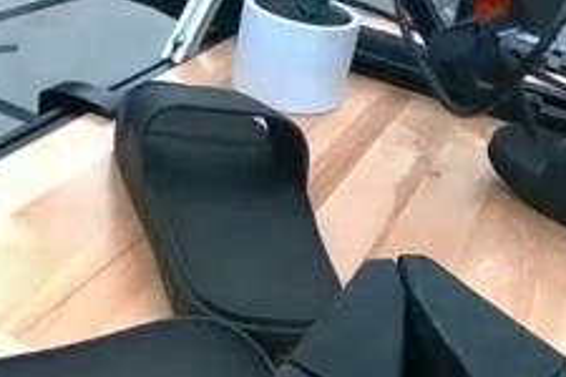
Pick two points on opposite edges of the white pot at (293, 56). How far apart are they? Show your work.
Actual size ~ 9.1 cm
Edge pixels: (237, 41), (350, 64)
Size in the image = sqrt((350 - 237)**2 + (64 - 41)**2) = 115 px
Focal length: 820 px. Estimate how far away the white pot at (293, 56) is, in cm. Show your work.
Distance from the camera = focal length * actual size / size in the image = 820 * 9.1 / 115 = 64.9 cm
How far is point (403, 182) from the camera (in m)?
0.573
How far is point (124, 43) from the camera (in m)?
2.669
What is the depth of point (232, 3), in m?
0.735
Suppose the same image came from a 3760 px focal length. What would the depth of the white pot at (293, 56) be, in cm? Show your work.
Distance from the camera = focal length * actual size / size in the image = 3760 * 9.1 / 115 = 297.5 cm
